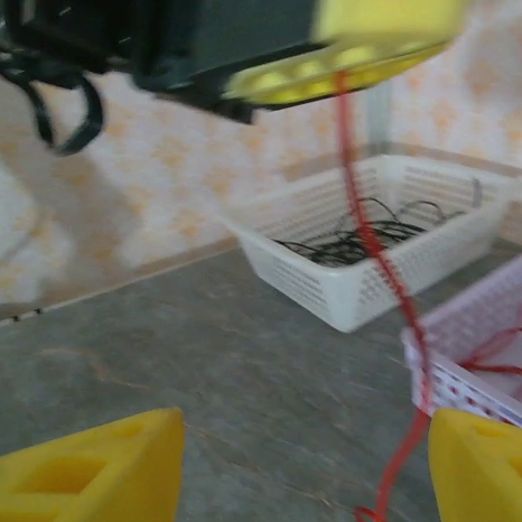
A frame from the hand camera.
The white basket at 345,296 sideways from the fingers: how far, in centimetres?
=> 3.9cm right
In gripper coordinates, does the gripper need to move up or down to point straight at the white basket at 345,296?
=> down
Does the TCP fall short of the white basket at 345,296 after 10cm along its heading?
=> yes
